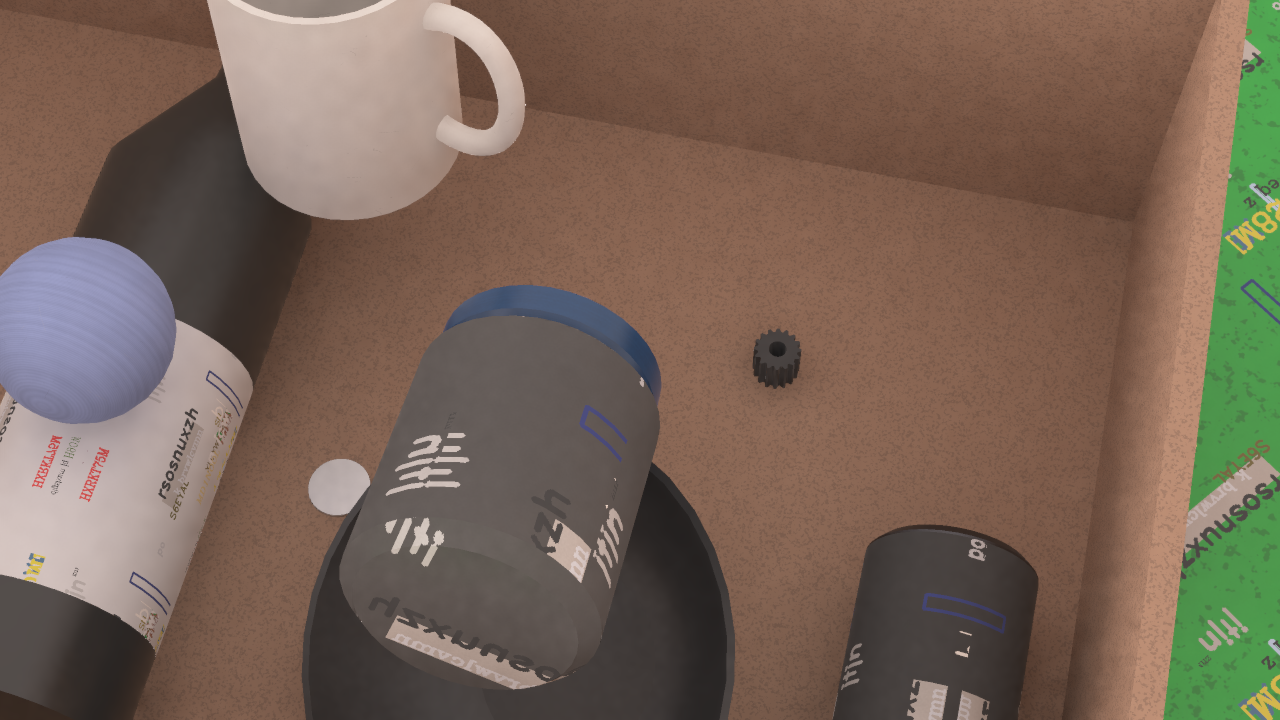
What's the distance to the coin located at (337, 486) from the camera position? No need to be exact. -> 846 millimeters
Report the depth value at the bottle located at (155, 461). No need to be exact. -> 770 millimeters
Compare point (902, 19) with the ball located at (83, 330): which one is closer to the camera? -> the ball located at (83, 330)
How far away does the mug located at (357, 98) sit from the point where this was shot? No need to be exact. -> 753 millimeters
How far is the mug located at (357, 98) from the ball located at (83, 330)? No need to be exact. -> 129 millimeters
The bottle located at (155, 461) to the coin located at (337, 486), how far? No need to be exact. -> 95 millimeters
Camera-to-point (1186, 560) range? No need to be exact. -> 832 millimeters
